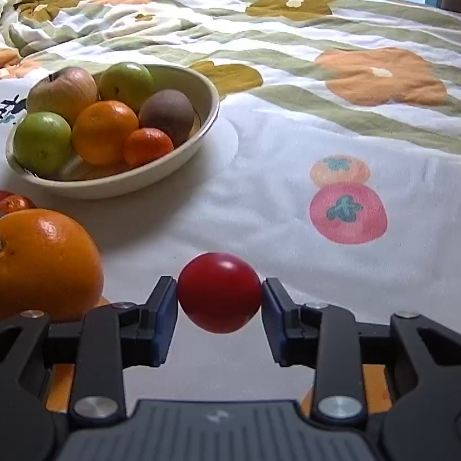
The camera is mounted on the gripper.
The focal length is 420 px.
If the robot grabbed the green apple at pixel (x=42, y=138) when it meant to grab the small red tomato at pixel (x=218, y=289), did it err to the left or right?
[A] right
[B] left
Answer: B
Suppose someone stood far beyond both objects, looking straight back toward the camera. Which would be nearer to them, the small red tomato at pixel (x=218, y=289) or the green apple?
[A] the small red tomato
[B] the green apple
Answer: B
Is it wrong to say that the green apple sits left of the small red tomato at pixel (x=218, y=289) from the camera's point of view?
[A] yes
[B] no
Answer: B
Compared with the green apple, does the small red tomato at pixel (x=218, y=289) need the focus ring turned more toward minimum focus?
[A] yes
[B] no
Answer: A
